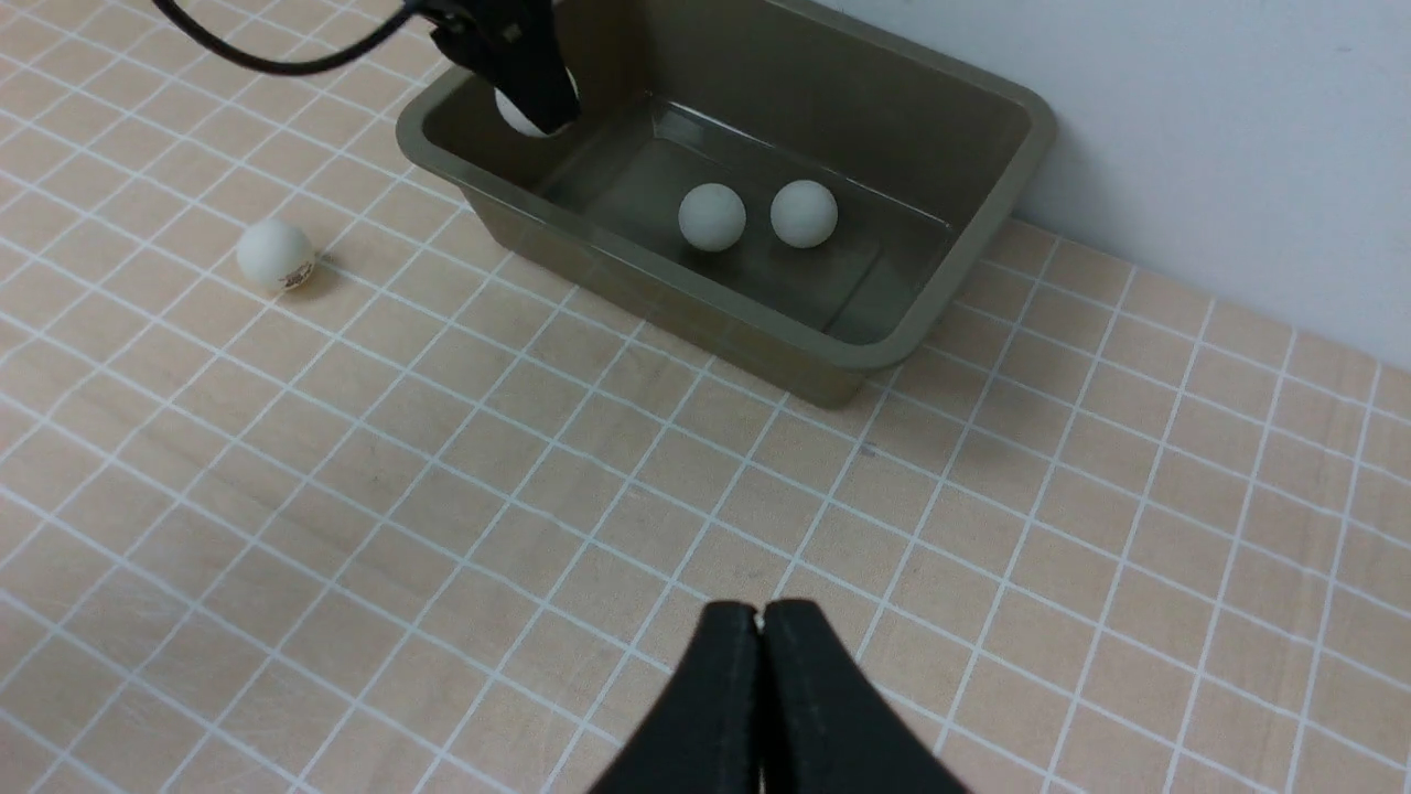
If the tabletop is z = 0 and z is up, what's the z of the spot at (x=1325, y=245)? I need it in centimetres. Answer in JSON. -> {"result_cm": 5.8}
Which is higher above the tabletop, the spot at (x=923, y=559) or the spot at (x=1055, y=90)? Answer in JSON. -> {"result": "spot at (x=1055, y=90)"}
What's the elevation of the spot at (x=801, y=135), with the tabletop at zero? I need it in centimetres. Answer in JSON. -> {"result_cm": 1.7}
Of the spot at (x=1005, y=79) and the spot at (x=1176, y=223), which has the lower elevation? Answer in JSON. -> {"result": "spot at (x=1176, y=223)"}
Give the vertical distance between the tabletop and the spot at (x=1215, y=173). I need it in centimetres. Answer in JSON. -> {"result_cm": 7.5}
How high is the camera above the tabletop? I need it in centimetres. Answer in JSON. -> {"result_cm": 45.4}
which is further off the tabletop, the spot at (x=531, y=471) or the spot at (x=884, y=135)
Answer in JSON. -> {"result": "spot at (x=884, y=135)"}
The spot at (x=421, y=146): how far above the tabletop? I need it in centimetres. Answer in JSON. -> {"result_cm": 9.0}
